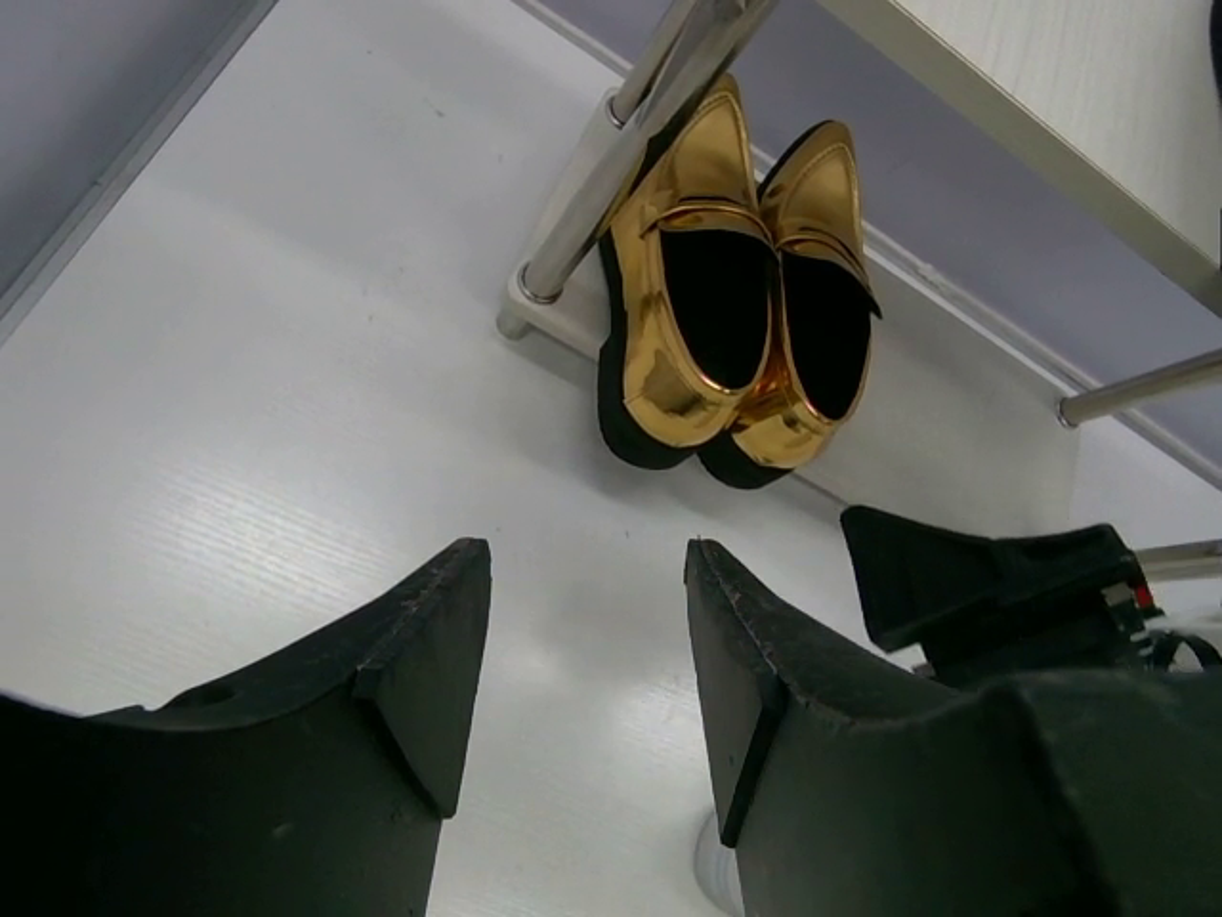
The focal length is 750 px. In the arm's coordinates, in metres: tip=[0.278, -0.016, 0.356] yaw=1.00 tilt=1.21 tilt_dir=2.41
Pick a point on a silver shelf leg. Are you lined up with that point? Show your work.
Silver shelf leg: at (701, 37)
Spot straight below the gripper: (385, 647)
Gap right in the image: about 0.062 m
Gap up in the image: about 0.201 m
Image right, in the arm's axes = (cos(yaw), sin(yaw)) = (cos(1.00), sin(1.00)) = (0.540, 0.841)
Image up, in the arm's axes = (-sin(yaw), cos(yaw)) = (-0.841, 0.540)
Move = gap right * image right + gap up * image up = 0.062 * (0.540, 0.841) + 0.201 * (-0.841, 0.540) = (-0.136, 0.161) m
New position = tip + move = (0.278, -0.016) + (-0.136, 0.161) = (0.142, 0.145) m
Distance to move = sqrt((-0.136)^2 + 0.161^2) = 0.211 m
Lined up (within 0.02 m)? 0.211 >= 0.02, so no
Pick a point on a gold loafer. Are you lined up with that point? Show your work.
Gold loafer: at (684, 249)
Spot straight below the gripper: (385, 647)
Gap right in the image: about 0.133 m
Gap up in the image: about 0.217 m
Image right, in the arm's axes = (cos(yaw), sin(yaw)) = (cos(1.00), sin(1.00)) = (0.540, 0.841)
Image up, in the arm's axes = (-sin(yaw), cos(yaw)) = (-0.841, 0.540)
Move = gap right * image right + gap up * image up = 0.133 * (0.540, 0.841) + 0.217 * (-0.841, 0.540) = (-0.111, 0.229) m
New position = tip + move = (0.278, -0.016) + (-0.111, 0.229) = (0.167, 0.213) m
Distance to move = sqrt((-0.111)^2 + 0.229^2) = 0.254 m
Lined up (within 0.02 m)? 0.254 >= 0.02, so no
